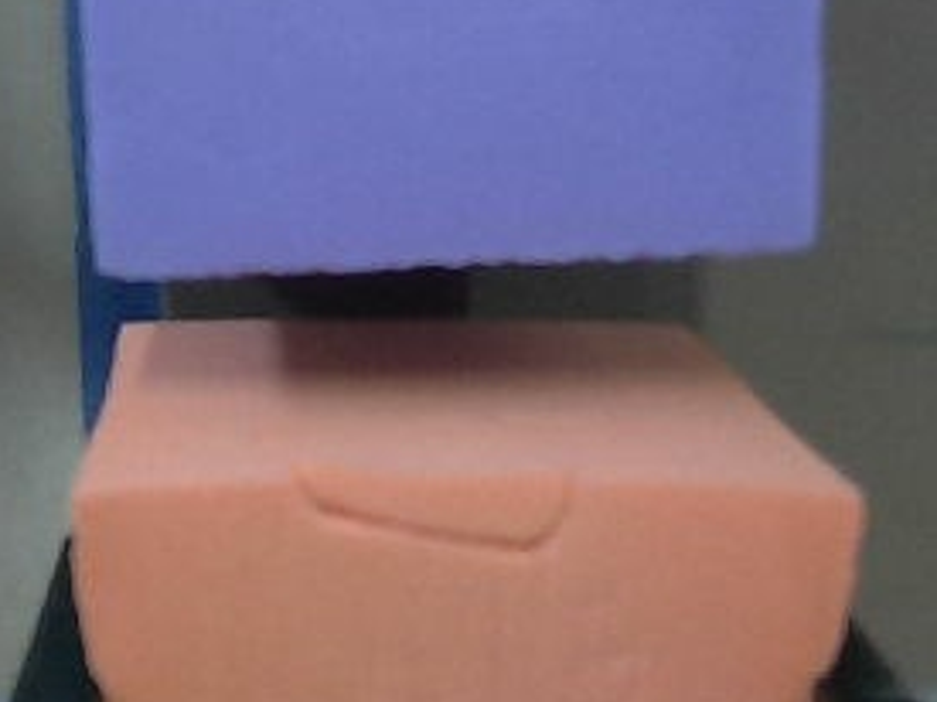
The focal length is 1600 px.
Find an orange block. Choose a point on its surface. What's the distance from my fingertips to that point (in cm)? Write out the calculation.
Where the fingertips would meet: at (432, 607), depth ≈ 15.9 cm
Orange block: at (461, 608), depth ≈ 12.1 cm
Forward = object depth − fingertip depth = 12.1 − 15.9 = -3.8 cm
Right of the fingertips ≈ -0.1 cm
Down from the fingertips ≈ -0.9 cm
Distance = √(forward² + right² + down²) = √((-3.8)² + (-0.1)² + (-0.9)²) = 3.9 cm
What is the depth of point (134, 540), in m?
0.120
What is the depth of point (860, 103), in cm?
18.9
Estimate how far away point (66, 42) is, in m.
0.186
